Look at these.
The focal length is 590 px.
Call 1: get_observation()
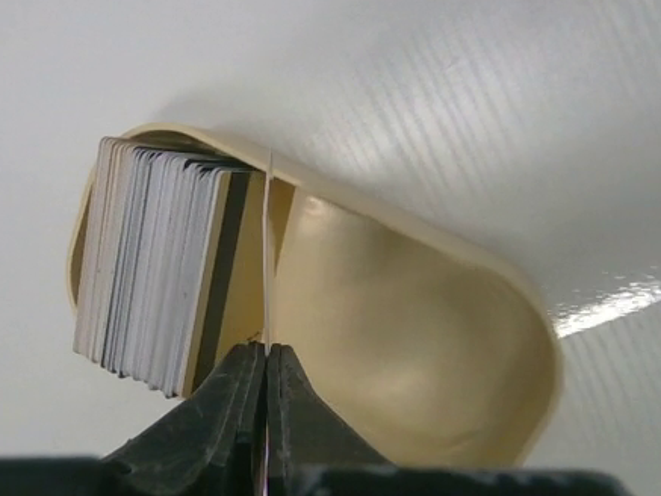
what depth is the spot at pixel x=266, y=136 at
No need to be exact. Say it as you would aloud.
Twenty-five centimetres

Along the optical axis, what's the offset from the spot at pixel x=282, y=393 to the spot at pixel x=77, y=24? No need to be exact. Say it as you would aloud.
Seventeen centimetres

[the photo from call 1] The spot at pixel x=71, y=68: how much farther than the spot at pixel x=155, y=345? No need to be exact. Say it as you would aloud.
Six centimetres

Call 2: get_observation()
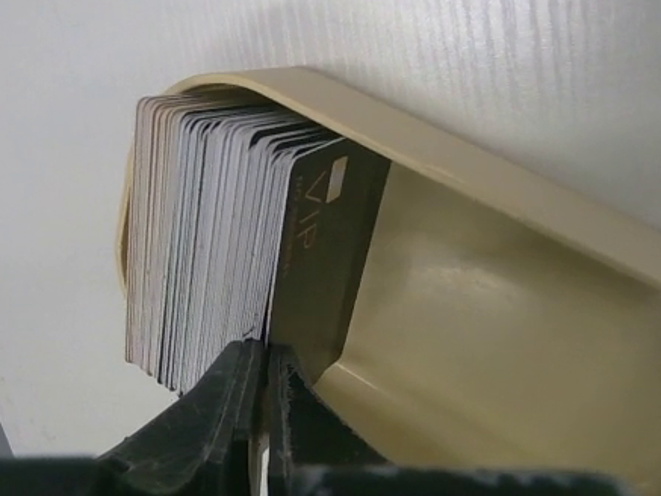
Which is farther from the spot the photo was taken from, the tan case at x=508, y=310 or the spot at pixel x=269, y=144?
The tan case at x=508, y=310

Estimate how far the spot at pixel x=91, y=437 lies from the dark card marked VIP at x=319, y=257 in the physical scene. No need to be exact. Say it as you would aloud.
Twenty-two centimetres

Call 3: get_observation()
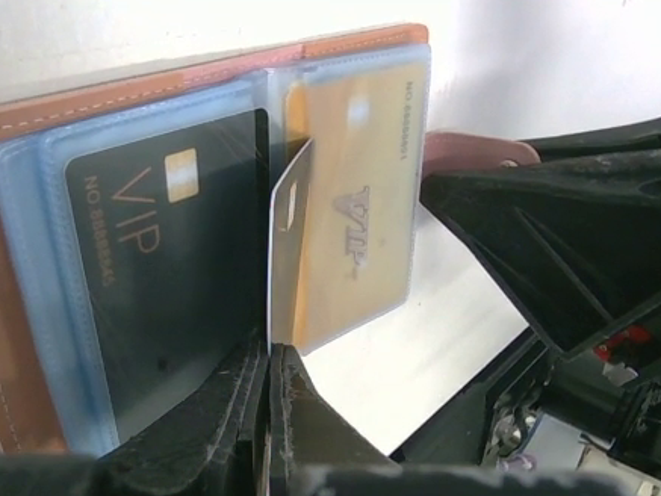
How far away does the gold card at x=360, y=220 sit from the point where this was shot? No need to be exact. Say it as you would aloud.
Nineteen centimetres

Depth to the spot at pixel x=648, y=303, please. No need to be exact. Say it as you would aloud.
Eighteen centimetres

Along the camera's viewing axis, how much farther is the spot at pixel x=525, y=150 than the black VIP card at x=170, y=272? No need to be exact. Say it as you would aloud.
Eight centimetres

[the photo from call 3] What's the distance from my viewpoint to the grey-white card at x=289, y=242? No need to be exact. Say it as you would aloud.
Sixteen centimetres

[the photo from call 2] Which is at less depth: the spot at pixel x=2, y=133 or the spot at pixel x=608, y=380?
The spot at pixel x=608, y=380

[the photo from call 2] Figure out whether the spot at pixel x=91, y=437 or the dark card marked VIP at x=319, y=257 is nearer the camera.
The dark card marked VIP at x=319, y=257

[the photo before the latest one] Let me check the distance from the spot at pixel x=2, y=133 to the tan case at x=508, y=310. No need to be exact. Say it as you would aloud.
Twenty-three centimetres

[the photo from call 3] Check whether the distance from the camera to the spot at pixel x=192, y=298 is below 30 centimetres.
Yes

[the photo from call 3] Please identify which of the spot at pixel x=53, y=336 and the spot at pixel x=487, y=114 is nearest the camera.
The spot at pixel x=53, y=336

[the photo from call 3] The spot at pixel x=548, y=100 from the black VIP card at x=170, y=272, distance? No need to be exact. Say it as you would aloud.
Twenty-two centimetres

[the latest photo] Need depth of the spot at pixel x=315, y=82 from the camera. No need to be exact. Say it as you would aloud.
Fifteen centimetres

